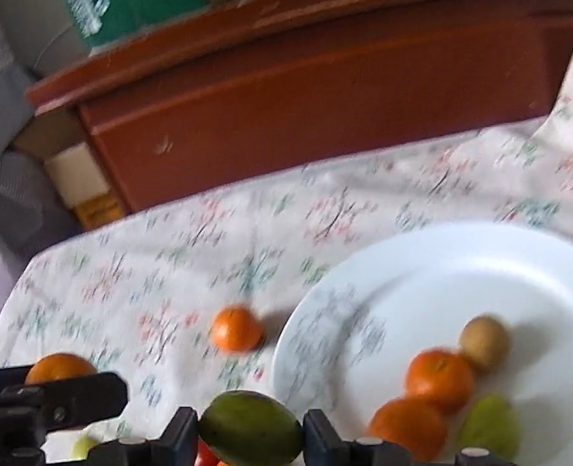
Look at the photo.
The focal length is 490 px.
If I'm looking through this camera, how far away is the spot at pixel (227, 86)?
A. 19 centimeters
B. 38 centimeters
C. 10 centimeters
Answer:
B
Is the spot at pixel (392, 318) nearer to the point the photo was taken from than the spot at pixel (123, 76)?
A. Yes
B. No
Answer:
A
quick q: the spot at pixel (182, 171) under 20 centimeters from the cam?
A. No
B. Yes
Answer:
A
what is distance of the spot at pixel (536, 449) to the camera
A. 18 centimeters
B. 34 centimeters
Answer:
A
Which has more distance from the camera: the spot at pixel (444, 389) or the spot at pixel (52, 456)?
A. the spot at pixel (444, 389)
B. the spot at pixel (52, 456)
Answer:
B
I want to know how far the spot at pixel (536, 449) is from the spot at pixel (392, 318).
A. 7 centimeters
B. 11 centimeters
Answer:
B
